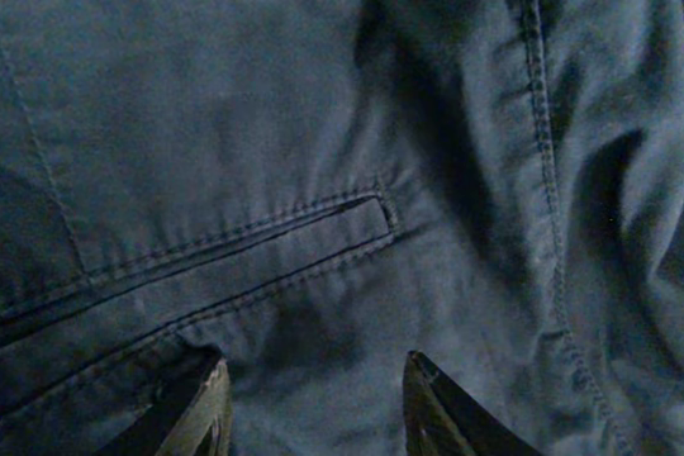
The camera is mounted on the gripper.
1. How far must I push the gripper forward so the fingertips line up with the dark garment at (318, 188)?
The dark garment at (318, 188) is 3.5 cm ahead.
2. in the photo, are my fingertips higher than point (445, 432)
Yes.
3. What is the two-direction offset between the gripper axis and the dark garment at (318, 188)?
Move 0.1 cm to the right and 3.3 cm up.
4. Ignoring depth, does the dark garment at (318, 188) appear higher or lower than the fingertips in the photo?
In the photo, the dark garment at (318, 188) appears higher than the fingertips.
